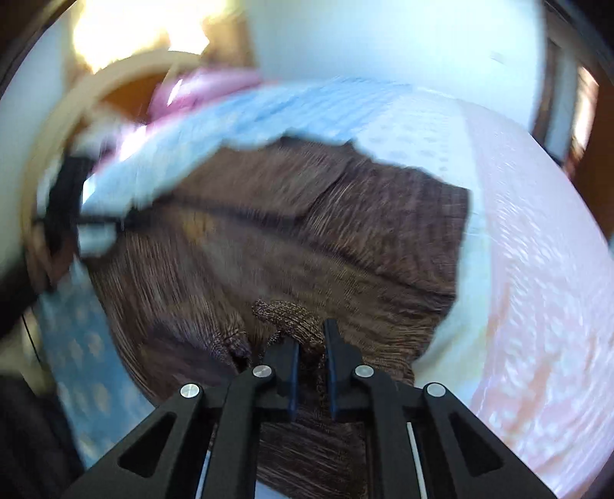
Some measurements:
Find the distance between the sweater at (326, 238) and the surface at (495, 336). [inches] Format: JSON
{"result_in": 6.2}
Is the surface at (369, 66) more in the foreground than the sweater at (326, 238)? Format: JSON
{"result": false}
Is the surface at (344, 203) further away from the camera than the surface at (316, 80)? Format: JSON
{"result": false}
Which of the surface at (368, 402) or the surface at (367, 109) is the shorter distance from the camera? Format: JSON
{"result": "surface at (368, 402)"}
Which is nearest the camera out of the surface at (495, 336) and the surface at (278, 206)? Format: JSON
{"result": "surface at (495, 336)"}
Tell me the distance between the surface at (278, 206) and the surface at (368, 402). [inches] Format: JSON
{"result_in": 7.7}
